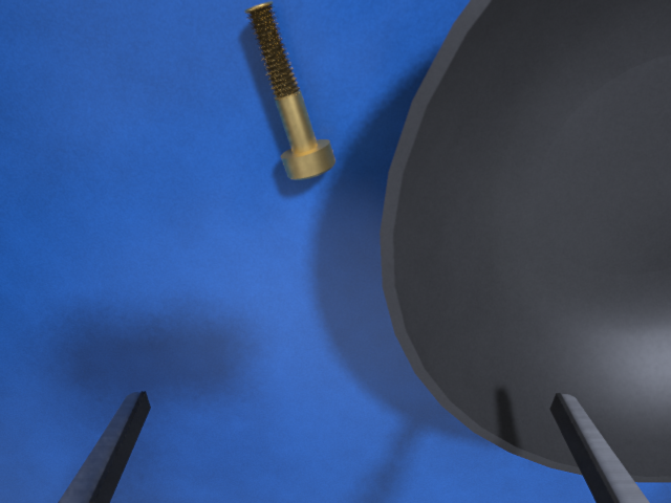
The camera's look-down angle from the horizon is 61 degrees.
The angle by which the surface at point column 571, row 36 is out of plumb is 58 degrees.
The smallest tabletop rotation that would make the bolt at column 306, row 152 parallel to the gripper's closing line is 73 degrees.
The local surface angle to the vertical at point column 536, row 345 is 50 degrees.
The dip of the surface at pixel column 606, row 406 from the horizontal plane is 55 degrees.
